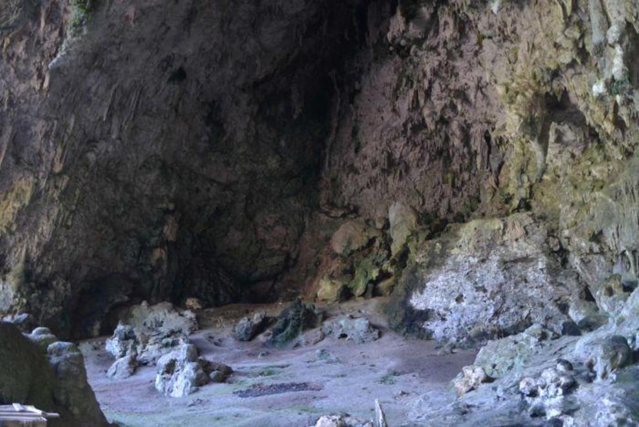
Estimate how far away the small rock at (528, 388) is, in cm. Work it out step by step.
Edge pixels: (528, 376), (528, 397)
Physical span ~ 30.9 cm
Span in pixels = 397 - 376 = 21 px
Focal length ~ 740 px
Distance from the camera = focal length * physical span / span in pixels = 740 * 30.9 / 21 = 1088.9 cm
